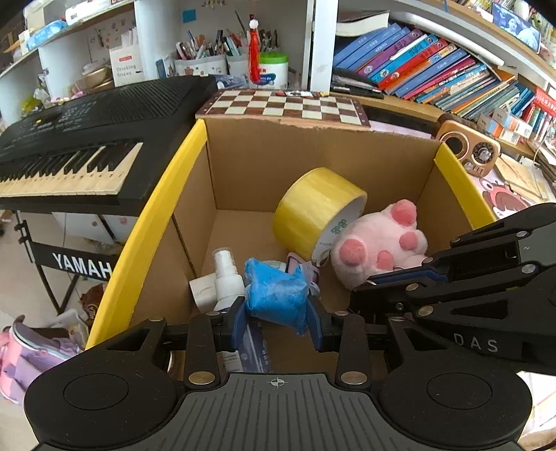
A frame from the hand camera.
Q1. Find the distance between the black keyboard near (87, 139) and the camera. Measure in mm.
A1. 365 millimetres.

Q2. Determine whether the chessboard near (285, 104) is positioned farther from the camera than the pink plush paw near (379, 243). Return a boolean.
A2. True

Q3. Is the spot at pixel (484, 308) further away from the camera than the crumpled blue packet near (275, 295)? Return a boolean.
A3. False

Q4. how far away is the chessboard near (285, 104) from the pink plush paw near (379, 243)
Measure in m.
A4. 0.317 metres.

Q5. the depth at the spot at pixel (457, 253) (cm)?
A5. 11.8 centimetres.

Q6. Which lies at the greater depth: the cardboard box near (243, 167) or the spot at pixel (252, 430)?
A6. The cardboard box near (243, 167).

